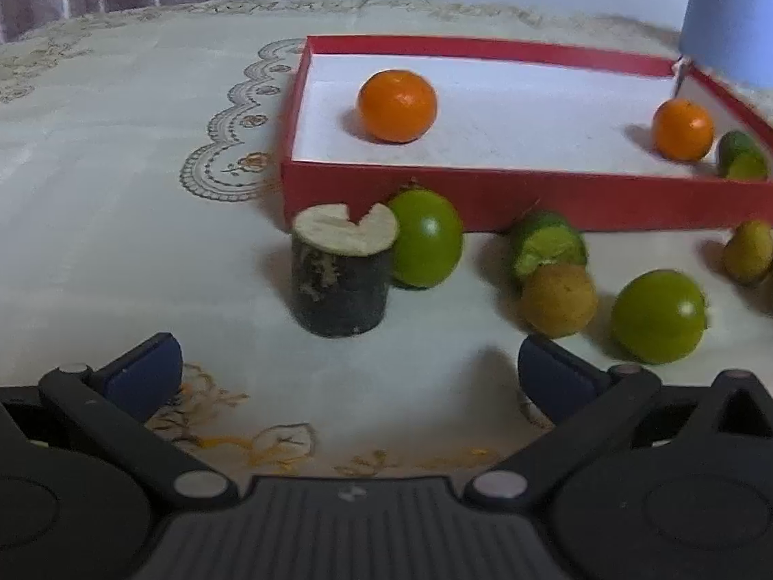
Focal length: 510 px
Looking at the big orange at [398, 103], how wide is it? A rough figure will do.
43 millimetres

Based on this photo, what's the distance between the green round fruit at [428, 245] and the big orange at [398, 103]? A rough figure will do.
110 millimetres

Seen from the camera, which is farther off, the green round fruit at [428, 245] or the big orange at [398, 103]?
the big orange

